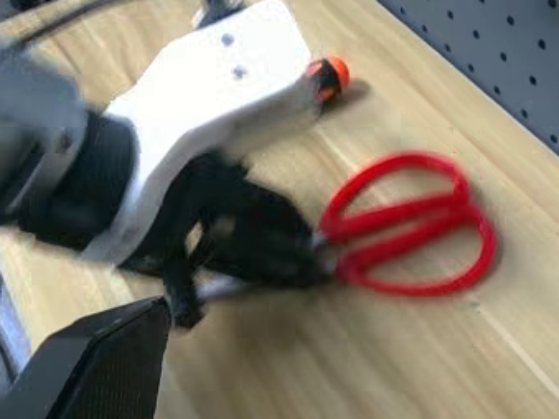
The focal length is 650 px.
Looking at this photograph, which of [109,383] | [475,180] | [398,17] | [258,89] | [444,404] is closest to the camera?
[109,383]

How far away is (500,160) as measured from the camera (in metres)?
0.36

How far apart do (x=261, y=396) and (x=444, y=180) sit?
6.19 inches

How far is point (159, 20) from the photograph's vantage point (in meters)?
0.50

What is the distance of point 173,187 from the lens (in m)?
0.25

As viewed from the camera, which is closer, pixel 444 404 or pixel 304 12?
pixel 444 404

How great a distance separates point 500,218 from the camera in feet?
1.11

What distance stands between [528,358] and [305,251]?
115 mm

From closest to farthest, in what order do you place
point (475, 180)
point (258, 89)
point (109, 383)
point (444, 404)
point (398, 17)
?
point (109, 383) < point (258, 89) < point (444, 404) < point (475, 180) < point (398, 17)

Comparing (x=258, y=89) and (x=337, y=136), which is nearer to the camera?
(x=258, y=89)

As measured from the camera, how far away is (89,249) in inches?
9.96

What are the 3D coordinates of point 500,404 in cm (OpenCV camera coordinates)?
(9.8, 8.7, 27.7)

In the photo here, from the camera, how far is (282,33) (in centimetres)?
24.1

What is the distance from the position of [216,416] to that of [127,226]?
0.10 meters

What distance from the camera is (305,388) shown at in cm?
29.7

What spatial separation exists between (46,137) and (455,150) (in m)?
0.23

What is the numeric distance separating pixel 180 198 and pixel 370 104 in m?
0.19

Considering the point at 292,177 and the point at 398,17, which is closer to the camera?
the point at 292,177

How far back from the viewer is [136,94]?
256mm

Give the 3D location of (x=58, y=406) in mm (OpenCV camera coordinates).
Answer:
(-23, 21, 70)

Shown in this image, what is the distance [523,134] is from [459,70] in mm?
69

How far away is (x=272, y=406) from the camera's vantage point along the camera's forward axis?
0.963ft

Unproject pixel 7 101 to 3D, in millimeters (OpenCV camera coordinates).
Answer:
(-87, -34, 220)
